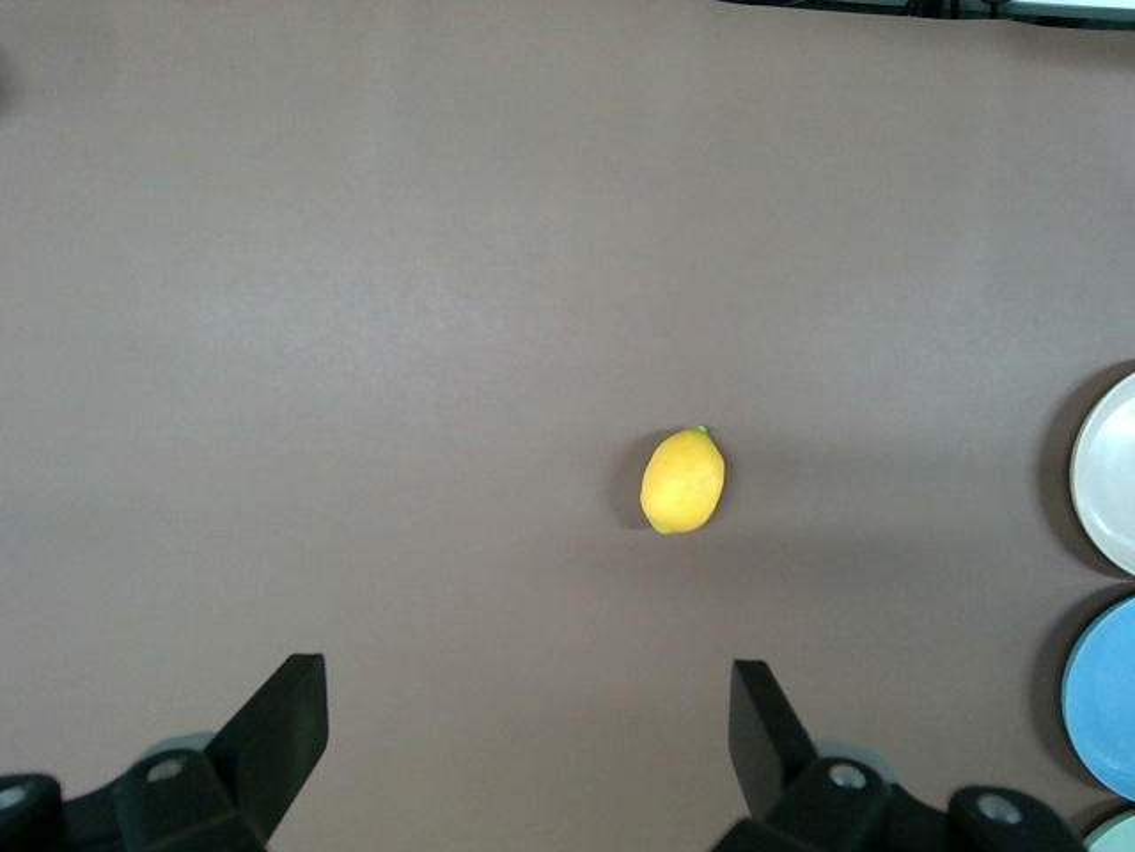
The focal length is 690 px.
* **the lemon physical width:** 76 mm.
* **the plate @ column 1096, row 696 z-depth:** 615 mm.
